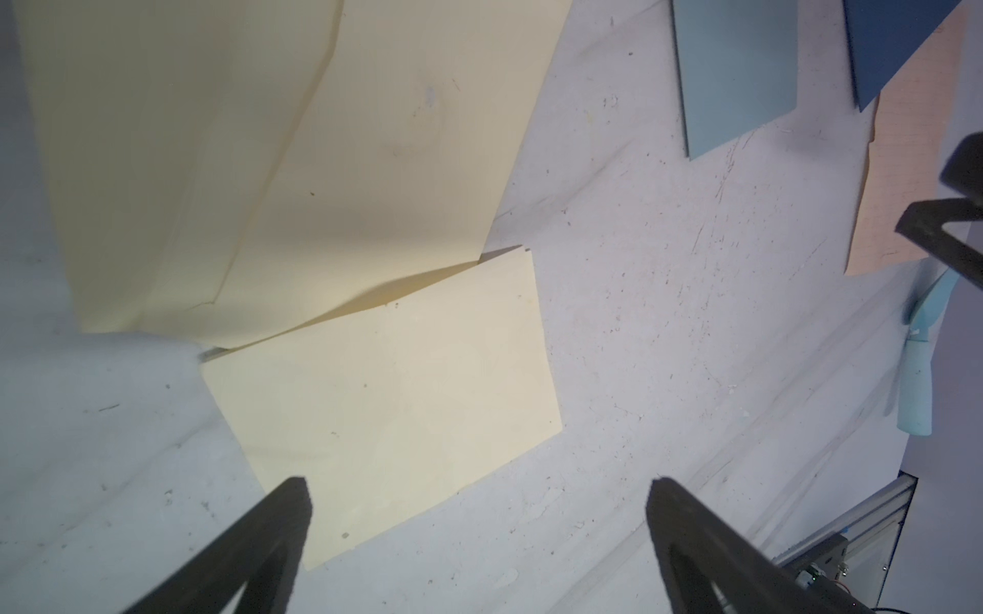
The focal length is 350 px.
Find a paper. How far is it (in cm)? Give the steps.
Location: (390, 401)
Edges: (252, 467), (543, 342)
Span in the image = √((543 − 252)² + (467 − 342)²) = 317 px
Real span ≈ 14.5 cm
Depth = focal length × real span ÷ span in the image = 350 × 14.5 ÷ 317 = 16.0 cm
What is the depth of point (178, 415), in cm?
13.1
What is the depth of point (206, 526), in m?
0.142
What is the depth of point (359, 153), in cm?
13.5
